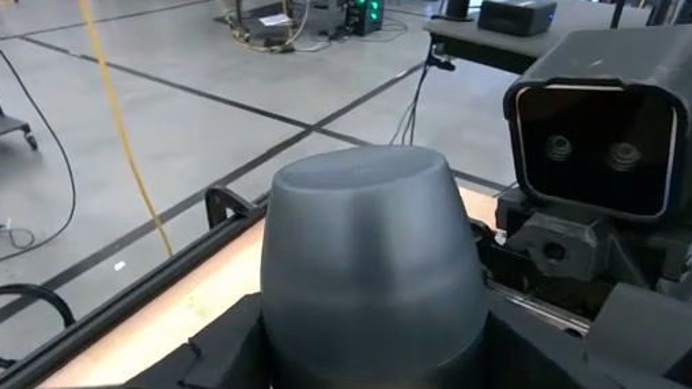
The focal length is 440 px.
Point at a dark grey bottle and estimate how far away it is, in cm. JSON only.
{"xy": [375, 309], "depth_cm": 7.6}
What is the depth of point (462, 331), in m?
0.081
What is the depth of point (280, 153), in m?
2.518
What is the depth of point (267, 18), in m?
4.429
